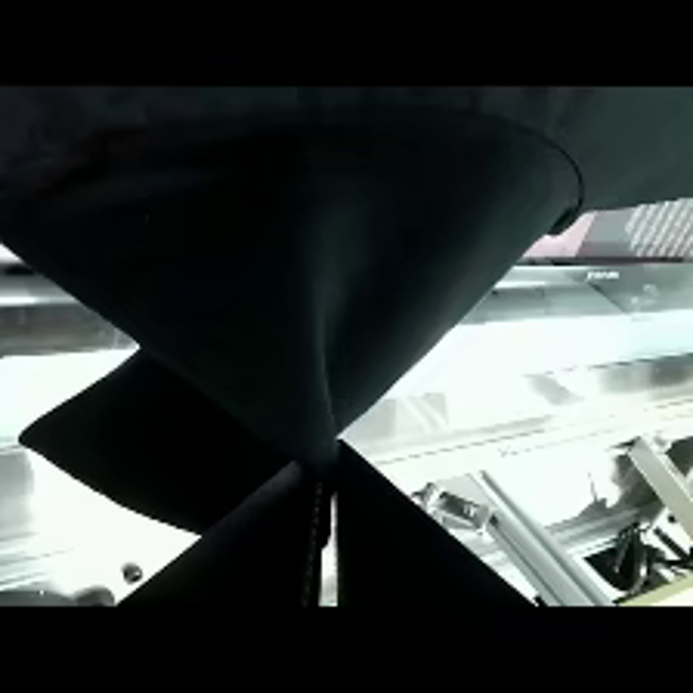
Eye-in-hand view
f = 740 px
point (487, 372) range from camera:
40.1 cm
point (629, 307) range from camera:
43.6 cm
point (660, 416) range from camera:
52.2 cm
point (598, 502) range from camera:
57.6 cm
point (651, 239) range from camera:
42.3 cm
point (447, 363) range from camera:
38.0 cm
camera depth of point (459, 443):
42.9 cm
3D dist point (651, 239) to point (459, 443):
16.0 cm
